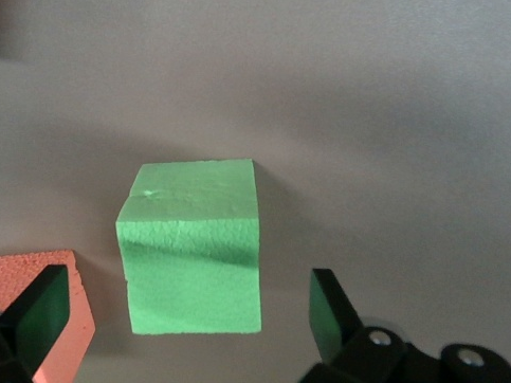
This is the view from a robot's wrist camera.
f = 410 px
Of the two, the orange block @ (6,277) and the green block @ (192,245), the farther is the orange block.
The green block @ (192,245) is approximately 6.0cm in width.
